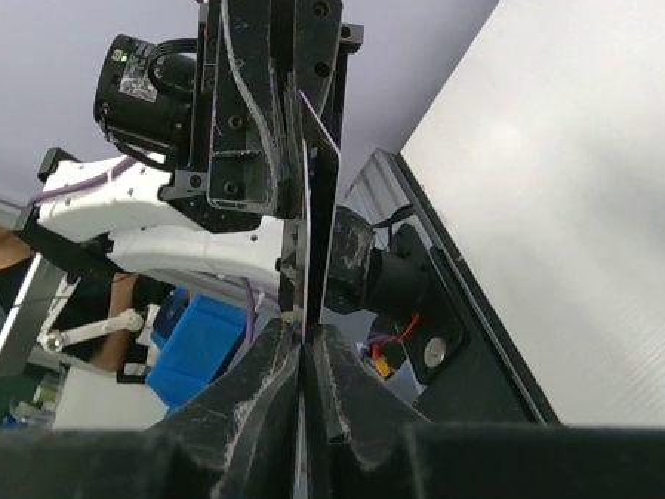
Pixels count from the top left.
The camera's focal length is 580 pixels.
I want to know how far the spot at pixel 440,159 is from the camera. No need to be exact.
26 inches
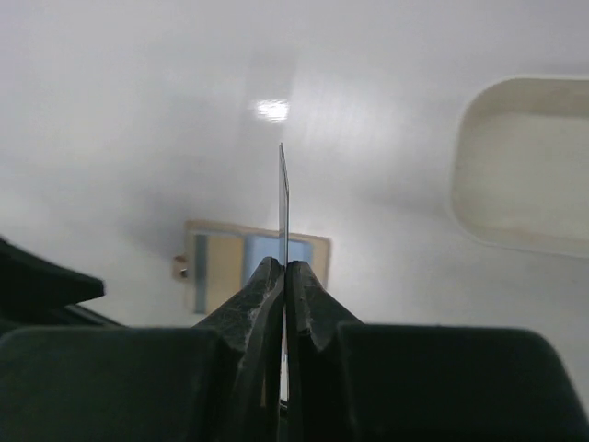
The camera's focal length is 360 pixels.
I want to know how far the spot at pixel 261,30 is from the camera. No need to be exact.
13 inches
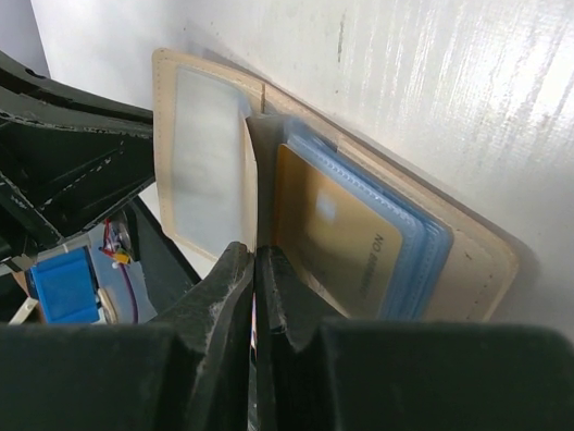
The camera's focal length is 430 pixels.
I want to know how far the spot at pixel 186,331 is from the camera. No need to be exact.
3 inches
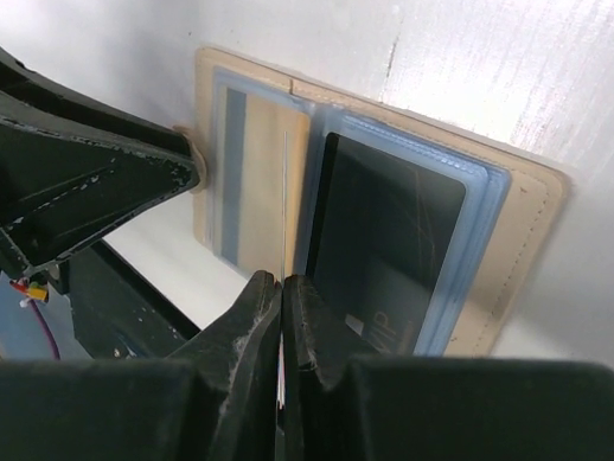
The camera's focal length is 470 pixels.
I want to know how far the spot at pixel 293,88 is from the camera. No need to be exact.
7 inches
